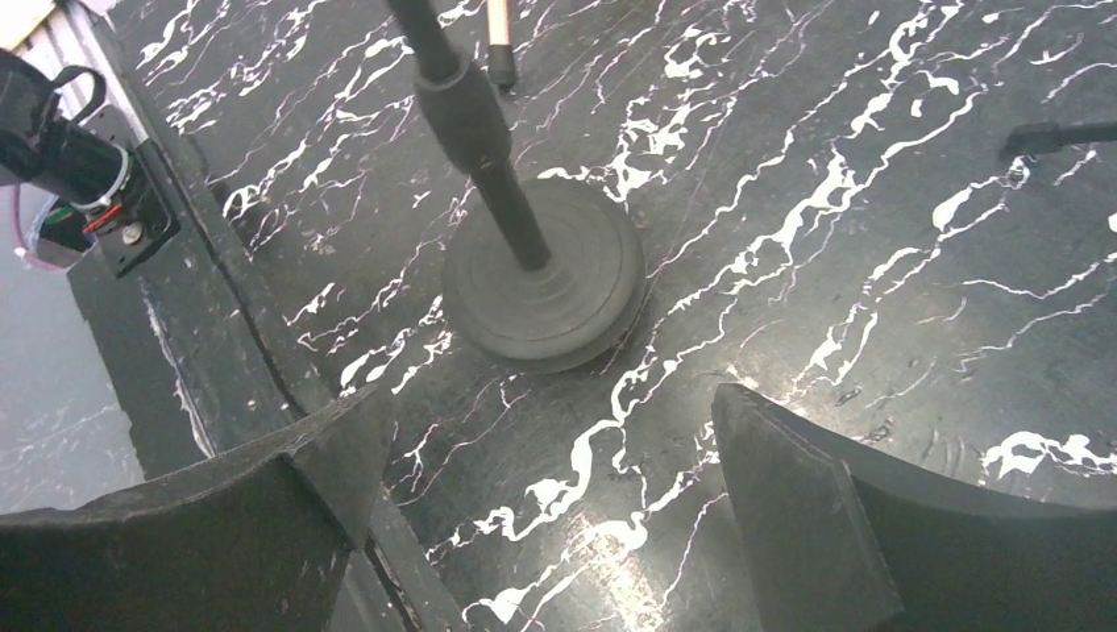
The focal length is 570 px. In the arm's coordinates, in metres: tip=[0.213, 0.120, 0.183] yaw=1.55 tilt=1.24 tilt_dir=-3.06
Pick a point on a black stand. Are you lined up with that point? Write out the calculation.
Black stand: pixel (544, 256)
Going straight down, the gripper lands at: (647, 464)
Error right in the picture: about -0.041 m
Error up in the picture: about 0.104 m
Picture right, in the arm's axes = (cos(yaw), sin(yaw)) = (cos(1.55), sin(1.55)) = (0.021, 1.000)
Picture up, in the arm's axes = (-sin(yaw), cos(yaw)) = (-1.000, 0.021)
Move = error right * picture right + error up * picture up = -0.041 * (0.021, 1.000) + 0.104 * (-1.000, 0.021) = (-0.105, -0.039) m
New position = tip + move = (0.213, 0.120) + (-0.105, -0.039) = (0.108, 0.081) m
Length of the move = sqrt((-0.105)^2 + (-0.039)^2) = 0.112 m
Lined up (within 0.02 m)? 0.112 >= 0.02, so no
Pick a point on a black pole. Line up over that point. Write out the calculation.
Black pole: pixel (459, 105)
Going straight down, the gripper lands at: (647, 464)
Error right in the picture: about -0.031 m
Error up in the picture: about 0.098 m
Picture right, in the arm's axes = (cos(yaw), sin(yaw)) = (cos(1.55), sin(1.55)) = (0.021, 1.000)
Picture up, in the arm's axes = (-sin(yaw), cos(yaw)) = (-1.000, 0.021)
Move = error right * picture right + error up * picture up = -0.031 * (0.021, 1.000) + 0.098 * (-1.000, 0.021) = (-0.099, -0.029) m
New position = tip + move = (0.213, 0.120) + (-0.099, -0.029) = (0.114, 0.091) m
Length of the move = sqrt((-0.099)^2 + (-0.029)^2) = 0.103 m
Lined up before moving (within 0.02 m)? 0.103 >= 0.02, so no
